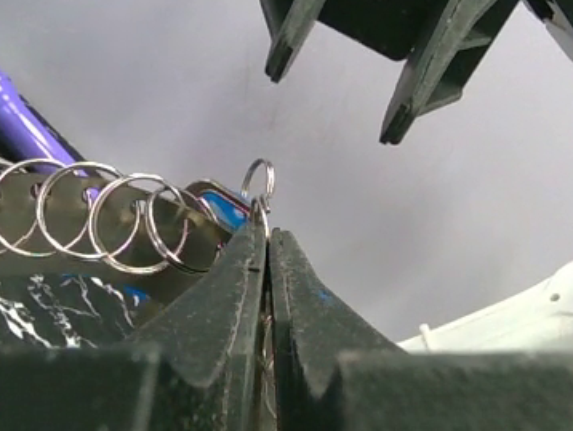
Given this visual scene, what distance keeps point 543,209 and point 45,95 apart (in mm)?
569

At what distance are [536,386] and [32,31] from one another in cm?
74.4

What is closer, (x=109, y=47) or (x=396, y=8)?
(x=396, y=8)

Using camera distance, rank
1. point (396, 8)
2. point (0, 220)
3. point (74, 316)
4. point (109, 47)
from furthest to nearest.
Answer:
point (109, 47), point (74, 316), point (396, 8), point (0, 220)

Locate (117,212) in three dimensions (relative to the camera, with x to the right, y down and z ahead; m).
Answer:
(-0.040, -0.001, 0.147)

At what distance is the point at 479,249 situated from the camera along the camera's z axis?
70.8 centimetres

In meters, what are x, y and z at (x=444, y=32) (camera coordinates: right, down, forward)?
(0.044, -0.051, 0.172)

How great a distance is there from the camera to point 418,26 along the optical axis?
0.23 m

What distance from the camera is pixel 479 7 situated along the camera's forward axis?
17.8 centimetres

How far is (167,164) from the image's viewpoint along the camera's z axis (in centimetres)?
71.2

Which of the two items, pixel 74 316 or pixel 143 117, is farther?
pixel 143 117

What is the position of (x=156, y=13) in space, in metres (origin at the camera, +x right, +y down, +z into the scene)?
(-0.140, -0.217, 0.657)

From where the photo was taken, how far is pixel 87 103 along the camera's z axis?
0.70 metres

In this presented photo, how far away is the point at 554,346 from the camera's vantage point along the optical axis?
16.76 inches

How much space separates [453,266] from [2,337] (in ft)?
1.56

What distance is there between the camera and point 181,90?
68.2 centimetres

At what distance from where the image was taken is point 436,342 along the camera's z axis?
47.1 cm

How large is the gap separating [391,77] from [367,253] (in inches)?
7.97

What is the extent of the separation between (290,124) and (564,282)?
33.6cm

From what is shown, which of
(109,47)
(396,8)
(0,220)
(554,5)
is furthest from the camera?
(109,47)

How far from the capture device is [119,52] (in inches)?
26.62

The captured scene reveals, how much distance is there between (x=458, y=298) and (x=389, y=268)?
8.6 centimetres

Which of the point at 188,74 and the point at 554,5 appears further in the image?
the point at 188,74
